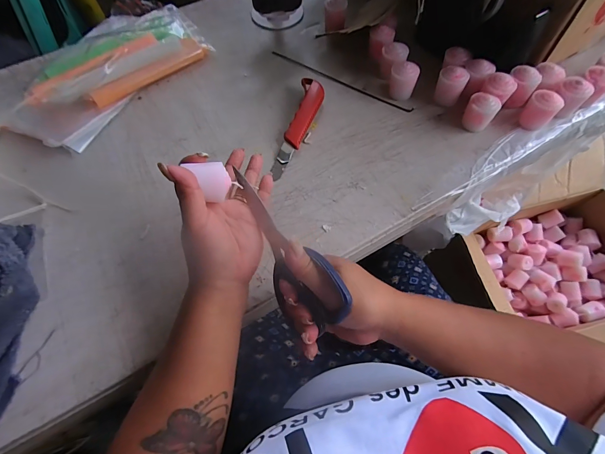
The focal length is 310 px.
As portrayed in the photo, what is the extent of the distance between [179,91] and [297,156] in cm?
23.4

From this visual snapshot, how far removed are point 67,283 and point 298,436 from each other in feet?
1.03

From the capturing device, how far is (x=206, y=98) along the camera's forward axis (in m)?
0.49

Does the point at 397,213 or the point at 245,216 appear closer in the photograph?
the point at 245,216

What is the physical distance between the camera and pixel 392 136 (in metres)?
0.44

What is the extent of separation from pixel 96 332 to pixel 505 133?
1.853 ft

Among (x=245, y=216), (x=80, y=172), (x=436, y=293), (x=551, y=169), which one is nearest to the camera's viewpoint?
(x=245, y=216)

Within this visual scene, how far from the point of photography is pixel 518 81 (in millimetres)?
420

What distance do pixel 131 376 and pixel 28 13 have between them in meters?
1.09

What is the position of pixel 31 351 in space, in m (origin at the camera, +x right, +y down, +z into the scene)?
(-0.284, 0.130, 0.329)

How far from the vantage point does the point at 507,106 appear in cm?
44.6

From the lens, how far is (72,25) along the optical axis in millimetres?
1028

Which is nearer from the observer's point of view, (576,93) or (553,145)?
(576,93)

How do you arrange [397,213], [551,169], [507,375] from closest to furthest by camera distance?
[507,375] < [397,213] < [551,169]

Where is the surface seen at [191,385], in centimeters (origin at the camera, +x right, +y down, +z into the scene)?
(-9.3, 13.3, 26.5)

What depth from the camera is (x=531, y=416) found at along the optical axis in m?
0.19

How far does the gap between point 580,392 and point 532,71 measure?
38.9 centimetres

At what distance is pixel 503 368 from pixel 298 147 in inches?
12.80

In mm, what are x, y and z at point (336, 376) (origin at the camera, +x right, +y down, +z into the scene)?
(42, 181, 381)

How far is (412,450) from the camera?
0.20 m

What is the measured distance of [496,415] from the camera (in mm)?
193

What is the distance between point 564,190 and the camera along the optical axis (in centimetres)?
71.5
